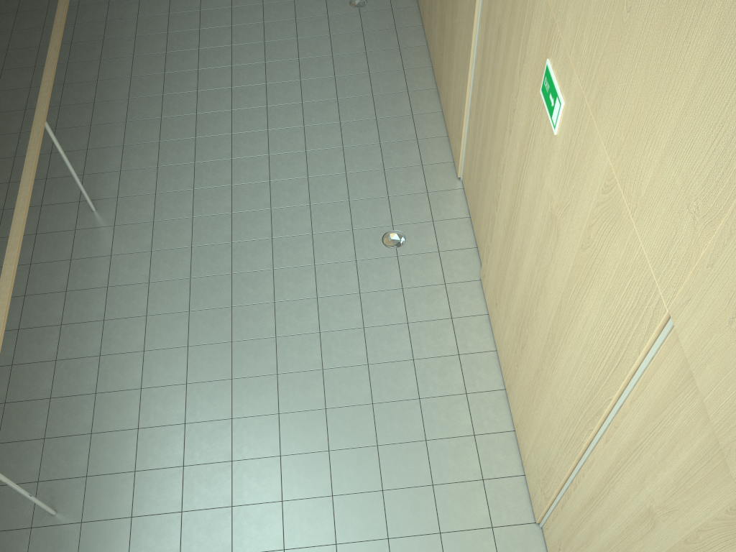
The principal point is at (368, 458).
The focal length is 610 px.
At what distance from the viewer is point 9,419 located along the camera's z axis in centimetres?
426

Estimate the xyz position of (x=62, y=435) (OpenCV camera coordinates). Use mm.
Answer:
(-2092, -162, 4188)

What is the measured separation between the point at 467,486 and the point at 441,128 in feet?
11.1

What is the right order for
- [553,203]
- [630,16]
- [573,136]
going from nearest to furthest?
[630,16], [573,136], [553,203]

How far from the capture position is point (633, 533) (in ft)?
7.95

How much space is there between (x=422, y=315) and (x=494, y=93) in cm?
145

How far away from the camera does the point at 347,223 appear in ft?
16.1

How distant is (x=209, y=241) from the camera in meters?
4.89

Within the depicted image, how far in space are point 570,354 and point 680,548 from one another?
1.11 metres

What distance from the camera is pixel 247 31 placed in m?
6.06

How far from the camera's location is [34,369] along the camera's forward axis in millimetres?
4432

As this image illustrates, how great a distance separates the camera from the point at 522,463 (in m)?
3.94

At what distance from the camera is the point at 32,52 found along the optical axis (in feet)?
19.9

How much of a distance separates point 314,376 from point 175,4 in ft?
16.0

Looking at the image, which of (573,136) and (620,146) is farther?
(573,136)

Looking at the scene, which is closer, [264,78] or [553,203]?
[553,203]

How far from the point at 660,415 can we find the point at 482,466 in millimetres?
1870

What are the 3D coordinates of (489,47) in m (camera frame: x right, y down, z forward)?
(0.75, -2.55, 3.78)

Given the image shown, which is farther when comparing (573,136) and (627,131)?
(573,136)

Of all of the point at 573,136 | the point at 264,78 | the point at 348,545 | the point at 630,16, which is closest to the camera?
the point at 630,16

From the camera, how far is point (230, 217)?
4.99 m

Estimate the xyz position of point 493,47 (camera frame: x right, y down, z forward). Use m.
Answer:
(0.76, -2.48, 3.69)

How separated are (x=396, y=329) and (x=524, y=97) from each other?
171 cm
